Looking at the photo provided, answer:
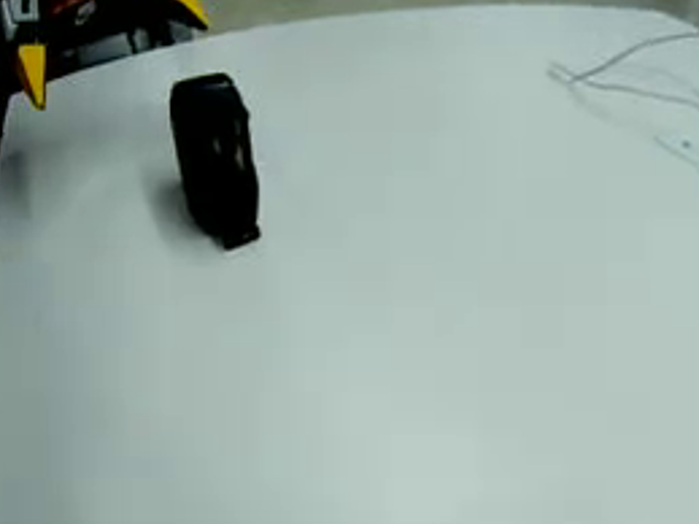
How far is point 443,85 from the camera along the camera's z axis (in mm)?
520

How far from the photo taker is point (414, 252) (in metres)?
0.335

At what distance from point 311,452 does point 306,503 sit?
0.025m

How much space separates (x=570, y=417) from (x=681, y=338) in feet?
0.314

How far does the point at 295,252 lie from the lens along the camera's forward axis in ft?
1.101

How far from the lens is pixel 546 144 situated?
43.9 cm

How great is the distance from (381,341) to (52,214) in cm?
26.5

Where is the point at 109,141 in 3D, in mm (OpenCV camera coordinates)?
(-209, -106, 459)

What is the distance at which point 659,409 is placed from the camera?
0.815ft

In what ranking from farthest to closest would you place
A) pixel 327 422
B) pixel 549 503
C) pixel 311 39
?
pixel 311 39 > pixel 327 422 > pixel 549 503

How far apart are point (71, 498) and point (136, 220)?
0.655ft

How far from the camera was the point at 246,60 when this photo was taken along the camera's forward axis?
22.57 inches

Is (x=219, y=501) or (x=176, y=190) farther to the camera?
(x=176, y=190)

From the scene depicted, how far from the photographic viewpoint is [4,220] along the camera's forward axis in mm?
379

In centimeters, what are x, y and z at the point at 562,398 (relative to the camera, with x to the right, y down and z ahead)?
(10.2, 6.5, 25.6)

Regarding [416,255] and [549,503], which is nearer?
[549,503]

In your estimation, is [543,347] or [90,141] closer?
[543,347]

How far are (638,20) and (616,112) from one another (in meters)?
0.420

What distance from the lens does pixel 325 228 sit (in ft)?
1.156

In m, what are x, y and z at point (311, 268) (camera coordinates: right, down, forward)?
(-0.022, 0.004, 0.326)

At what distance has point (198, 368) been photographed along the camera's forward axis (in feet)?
0.895

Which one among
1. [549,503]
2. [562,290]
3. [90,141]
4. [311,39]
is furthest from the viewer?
[311,39]

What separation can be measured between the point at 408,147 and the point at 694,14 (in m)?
4.104
